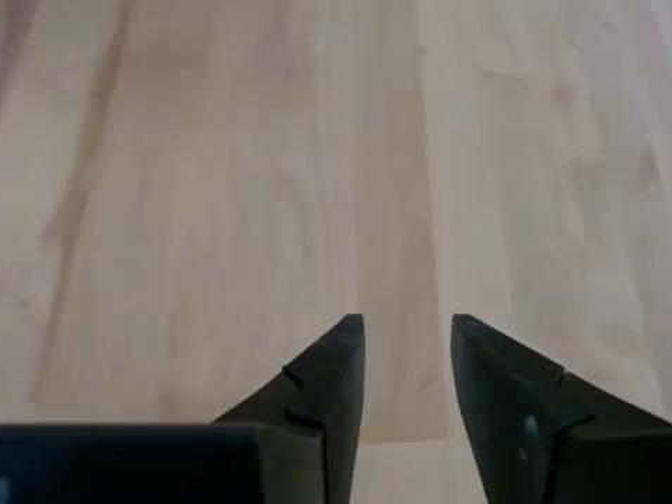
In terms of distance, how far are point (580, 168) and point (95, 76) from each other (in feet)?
1.027

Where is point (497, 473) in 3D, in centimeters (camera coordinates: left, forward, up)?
(-2.9, 7.8, -3.9)

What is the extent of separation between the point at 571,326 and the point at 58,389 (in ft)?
0.884

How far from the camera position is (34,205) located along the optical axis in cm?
22.7

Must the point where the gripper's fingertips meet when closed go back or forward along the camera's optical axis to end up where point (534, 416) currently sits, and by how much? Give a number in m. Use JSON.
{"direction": "back", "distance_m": 0.045}

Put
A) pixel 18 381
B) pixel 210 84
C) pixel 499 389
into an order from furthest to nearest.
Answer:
pixel 210 84 → pixel 18 381 → pixel 499 389

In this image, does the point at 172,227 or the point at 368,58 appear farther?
the point at 368,58

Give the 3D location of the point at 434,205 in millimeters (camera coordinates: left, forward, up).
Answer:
(-60, 275, 28)

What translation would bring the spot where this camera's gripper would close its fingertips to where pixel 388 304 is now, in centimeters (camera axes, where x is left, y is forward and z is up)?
(-1.2, 13.8, -0.9)

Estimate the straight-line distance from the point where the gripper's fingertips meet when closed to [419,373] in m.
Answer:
0.138

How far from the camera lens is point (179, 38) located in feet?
0.919

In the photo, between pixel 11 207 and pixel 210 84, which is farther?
pixel 210 84

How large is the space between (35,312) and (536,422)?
0.221m

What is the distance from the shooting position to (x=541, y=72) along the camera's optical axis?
0.339 meters

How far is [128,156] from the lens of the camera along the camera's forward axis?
0.246 m

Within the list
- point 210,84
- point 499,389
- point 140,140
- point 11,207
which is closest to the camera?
point 499,389

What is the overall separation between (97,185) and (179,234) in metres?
0.048

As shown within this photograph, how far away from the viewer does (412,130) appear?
0.958 ft

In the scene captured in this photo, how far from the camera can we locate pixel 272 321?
0.756 feet

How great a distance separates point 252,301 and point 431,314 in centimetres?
9.7

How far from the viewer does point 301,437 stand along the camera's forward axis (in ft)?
0.160

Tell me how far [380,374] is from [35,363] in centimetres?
15.6

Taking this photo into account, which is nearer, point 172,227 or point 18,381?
point 18,381

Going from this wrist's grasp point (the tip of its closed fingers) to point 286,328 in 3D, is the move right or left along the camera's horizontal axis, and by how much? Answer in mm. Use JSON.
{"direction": "left", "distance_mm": 41}

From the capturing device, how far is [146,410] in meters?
0.205

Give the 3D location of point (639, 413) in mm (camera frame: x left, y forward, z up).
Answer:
(-41, 59, -22)

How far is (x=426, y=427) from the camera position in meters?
0.226
